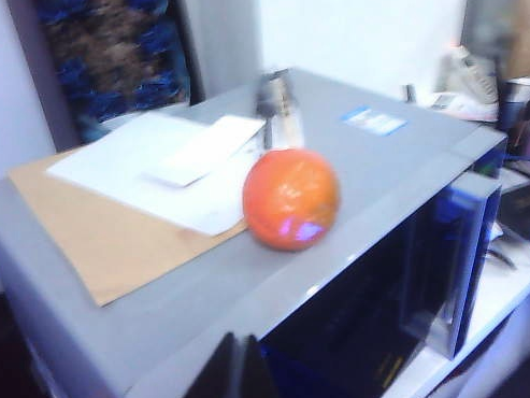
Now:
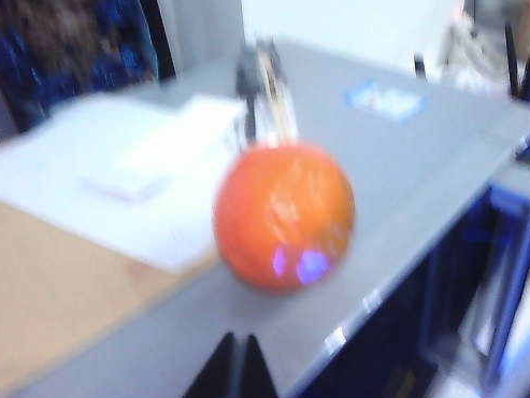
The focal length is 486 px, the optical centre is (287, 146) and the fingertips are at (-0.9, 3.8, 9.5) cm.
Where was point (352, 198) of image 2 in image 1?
[339, 188]
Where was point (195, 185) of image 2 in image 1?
[225, 180]
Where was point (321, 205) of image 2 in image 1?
[317, 192]
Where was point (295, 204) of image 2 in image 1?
[298, 190]
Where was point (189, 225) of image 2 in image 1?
[222, 208]
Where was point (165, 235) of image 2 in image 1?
[204, 213]
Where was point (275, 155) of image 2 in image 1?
[285, 155]
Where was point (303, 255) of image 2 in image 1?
[303, 223]
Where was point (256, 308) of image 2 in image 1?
[269, 260]
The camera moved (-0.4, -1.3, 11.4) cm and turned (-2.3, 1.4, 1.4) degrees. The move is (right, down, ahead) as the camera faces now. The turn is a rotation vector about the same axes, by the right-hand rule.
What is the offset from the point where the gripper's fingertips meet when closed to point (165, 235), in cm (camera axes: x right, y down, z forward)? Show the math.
In image 1: (204, 213)
Lens distortion: small
Without the rotation = (204, 213) rotated by (2.3, -1.4, -1.4) degrees = (194, 196)
Shift in y = 196 - 235 = -39 px
Pixels from centre = 196 - 146 = 50 px
Depth = (focal length * move down - pixels from centre * move ahead) / shift = (486 * (-1.3) - 50 * 11.4) / (-39) = (-631.8 - 570) / (-39) = -1201.8 / (-39) = 30.8 cm
Right of the camera = (x - centre x) * depth / focal length = (165 - 287) * 30.8 / 486 = -7.7 cm
Down from the camera = (y - centre y) * depth / focal length = (235 - 146) * 30.8 / 486 = 5.6 cm
Offset = (right, down, depth) - fingertips = (-7.7, 5.6, 30.8) - (-0.9, 3.8, 9.5) = (-6.8, 1.8, 21.3) cm
Between the fingers? no
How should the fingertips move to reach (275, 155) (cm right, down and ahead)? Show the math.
In image 1: (285, 155)
Lens distortion: small, but there's too little parallax to triangulate reliably
Depth ~ 25.0 cm
Right of the camera = (x - centre x) * depth / focal length = (275 - 287) * 25.0 / 486 = -0.6 cm
Down from the camera = (y - centre y) * depth / focal length = (155 - 146) * 25.0 / 486 = 0.5 cm
Offset = (right, down, depth) - fingertips = (-0.6, 0.5, 25.0) - (-0.9, 3.8, 9.5) = (0.3, -3.3, 15.5) cm
Between the fingers? no
